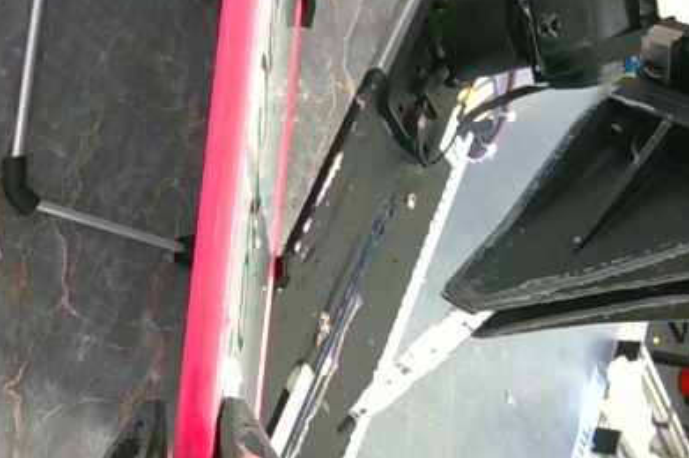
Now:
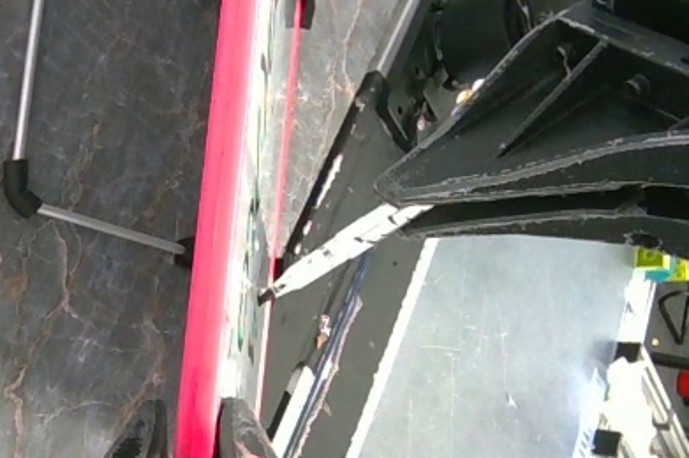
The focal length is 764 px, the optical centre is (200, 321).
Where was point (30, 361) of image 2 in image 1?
[29, 358]
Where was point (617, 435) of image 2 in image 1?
[617, 434]
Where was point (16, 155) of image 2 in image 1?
[16, 152]
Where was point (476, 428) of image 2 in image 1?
[475, 426]
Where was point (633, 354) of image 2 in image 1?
[633, 353]
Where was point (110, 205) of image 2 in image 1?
[109, 202]
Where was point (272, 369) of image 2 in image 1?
[271, 366]
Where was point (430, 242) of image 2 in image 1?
[431, 239]
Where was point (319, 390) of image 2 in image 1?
[319, 387]
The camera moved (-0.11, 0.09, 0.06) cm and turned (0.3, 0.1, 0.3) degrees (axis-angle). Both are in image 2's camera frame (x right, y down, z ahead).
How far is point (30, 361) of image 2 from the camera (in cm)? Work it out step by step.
Same point in image 1: (29, 358)
Lens distortion: small
Corrected for the turn = (29, 358) rotated by (-0.3, -0.1, -0.3) degrees = (28, 363)
Disparity in x = 28 − 30 = -2 px, too small to triangulate
Depth by eye ≈ 33.9 cm
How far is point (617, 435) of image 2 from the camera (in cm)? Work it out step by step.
Same point in image 1: (617, 434)
Lens distortion: small
Corrected for the turn = (617, 434) rotated by (-0.3, -0.1, -0.3) degrees = (616, 436)
Disparity in x = 616 − 617 = -1 px, too small to triangulate
Depth by eye ≈ 80.2 cm
